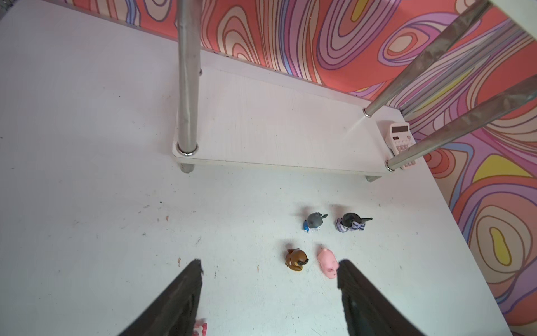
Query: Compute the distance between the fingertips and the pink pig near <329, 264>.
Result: 28.9 cm
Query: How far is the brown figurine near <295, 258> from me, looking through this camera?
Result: 30.5 cm
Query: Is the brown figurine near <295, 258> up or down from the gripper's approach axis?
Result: Down
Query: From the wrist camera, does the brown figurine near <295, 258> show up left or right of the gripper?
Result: Right
